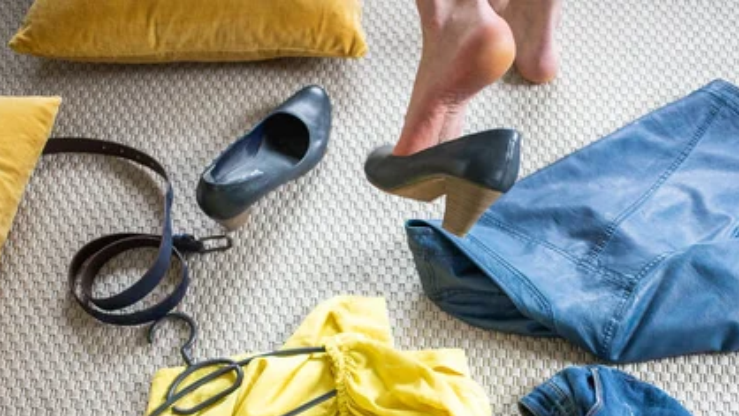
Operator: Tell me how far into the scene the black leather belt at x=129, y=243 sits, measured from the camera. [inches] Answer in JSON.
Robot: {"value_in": 87.6}
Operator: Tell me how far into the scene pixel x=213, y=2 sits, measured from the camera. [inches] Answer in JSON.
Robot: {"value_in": 89.7}
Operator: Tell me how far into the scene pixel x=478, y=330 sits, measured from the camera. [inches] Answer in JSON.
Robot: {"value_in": 84.8}
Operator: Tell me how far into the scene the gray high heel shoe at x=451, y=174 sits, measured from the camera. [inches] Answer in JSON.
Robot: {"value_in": 75.6}
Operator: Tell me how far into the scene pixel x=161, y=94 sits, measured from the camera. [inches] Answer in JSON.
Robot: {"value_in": 93.7}
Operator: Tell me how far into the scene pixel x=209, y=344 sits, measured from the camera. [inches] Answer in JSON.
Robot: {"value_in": 85.1}
